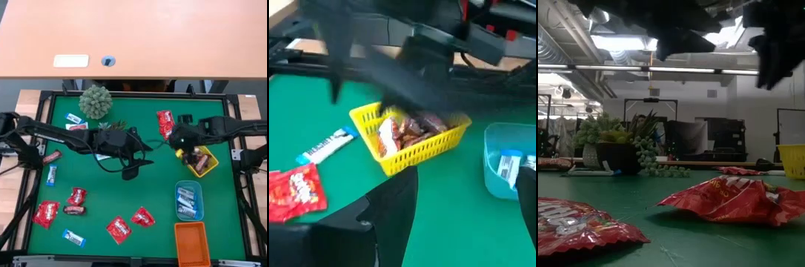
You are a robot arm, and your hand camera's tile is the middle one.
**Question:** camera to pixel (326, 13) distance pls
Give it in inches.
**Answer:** Measured from the camera, pixel (326, 13) is 6.7 inches away.

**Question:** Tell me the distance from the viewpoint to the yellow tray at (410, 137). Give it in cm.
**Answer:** Looking through the camera, the yellow tray at (410, 137) is about 36.4 centimetres away.

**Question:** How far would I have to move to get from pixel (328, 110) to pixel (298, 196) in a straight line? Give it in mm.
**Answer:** The Euclidean distance from pixel (328, 110) to pixel (298, 196) measures 183 millimetres.

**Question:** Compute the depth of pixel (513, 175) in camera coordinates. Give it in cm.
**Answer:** Seen from the camera, pixel (513, 175) lies at a depth of 31.5 centimetres.

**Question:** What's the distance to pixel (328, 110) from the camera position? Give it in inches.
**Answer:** The distance from the camera to pixel (328, 110) is 18.1 inches.

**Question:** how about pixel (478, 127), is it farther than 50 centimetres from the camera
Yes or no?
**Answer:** no

